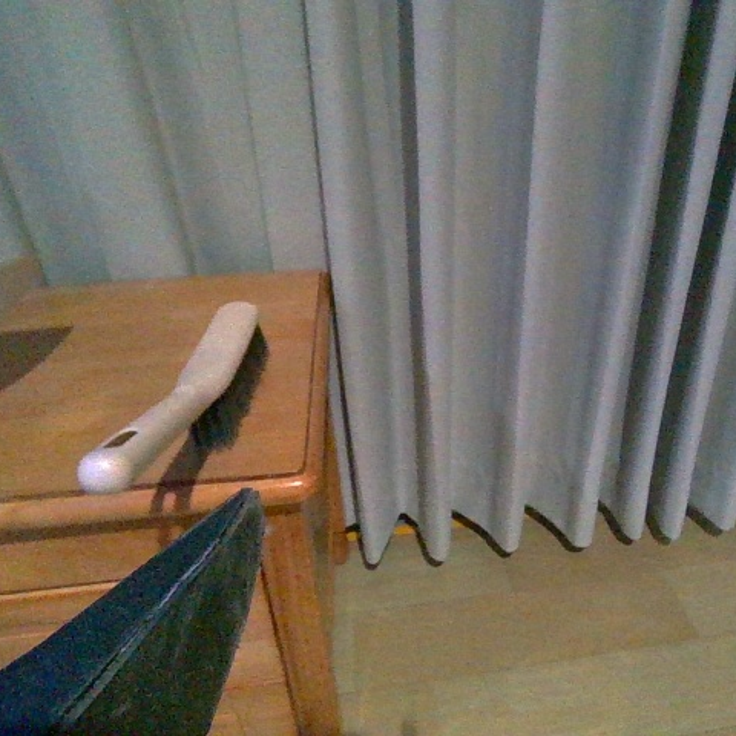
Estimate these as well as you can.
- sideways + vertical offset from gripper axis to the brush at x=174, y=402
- 18.4 centimetres left / 13.3 centimetres down.
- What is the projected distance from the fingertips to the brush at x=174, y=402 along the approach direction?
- 24.1 centimetres.
